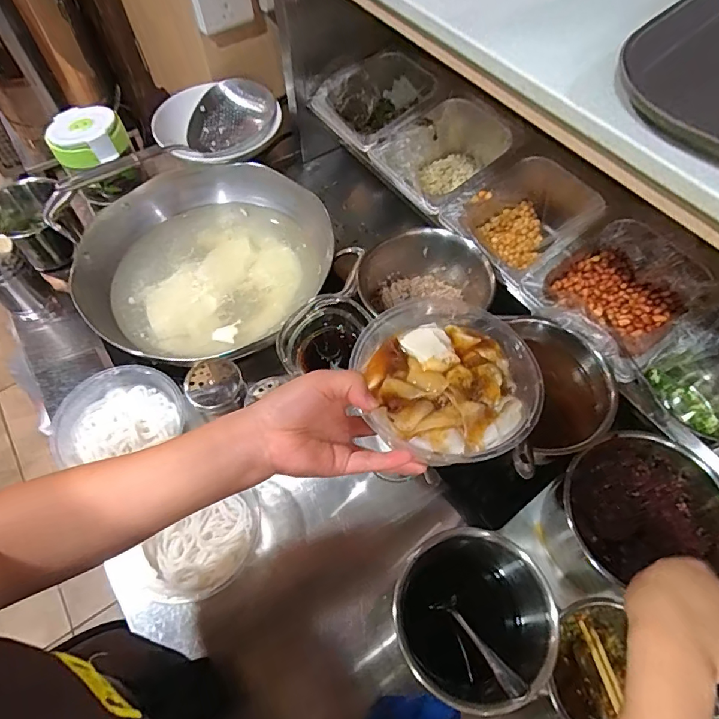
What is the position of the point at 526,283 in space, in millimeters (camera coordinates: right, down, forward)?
(202, -92, 576)

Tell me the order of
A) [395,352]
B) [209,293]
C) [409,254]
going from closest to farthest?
[395,352] < [409,254] < [209,293]

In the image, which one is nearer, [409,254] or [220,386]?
[220,386]

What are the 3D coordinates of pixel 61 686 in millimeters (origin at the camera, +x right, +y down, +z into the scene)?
(-143, 157, 229)

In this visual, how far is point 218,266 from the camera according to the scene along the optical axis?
0.741 meters

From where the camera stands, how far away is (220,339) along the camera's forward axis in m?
0.668

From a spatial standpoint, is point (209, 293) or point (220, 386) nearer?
point (220, 386)

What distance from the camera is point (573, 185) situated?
661mm

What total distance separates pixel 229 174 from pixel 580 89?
1.978 feet

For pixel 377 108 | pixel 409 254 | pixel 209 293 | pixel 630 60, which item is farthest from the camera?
pixel 377 108

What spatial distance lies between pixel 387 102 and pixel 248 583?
0.795 metres

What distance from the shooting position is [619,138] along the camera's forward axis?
0.941 ft

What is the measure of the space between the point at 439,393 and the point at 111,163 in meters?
0.632

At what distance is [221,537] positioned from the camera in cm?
50.9

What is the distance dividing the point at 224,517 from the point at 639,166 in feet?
1.594

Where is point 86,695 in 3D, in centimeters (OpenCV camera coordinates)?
(-13.6, 16.8, 23.8)

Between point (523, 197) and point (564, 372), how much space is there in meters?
0.313

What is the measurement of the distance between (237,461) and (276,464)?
2.7 centimetres

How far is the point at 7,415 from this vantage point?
1490 millimetres

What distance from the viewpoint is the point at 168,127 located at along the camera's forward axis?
0.858m

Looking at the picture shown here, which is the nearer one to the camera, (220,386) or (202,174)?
(220,386)

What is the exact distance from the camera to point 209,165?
0.779 meters

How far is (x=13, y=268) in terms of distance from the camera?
63.4 cm
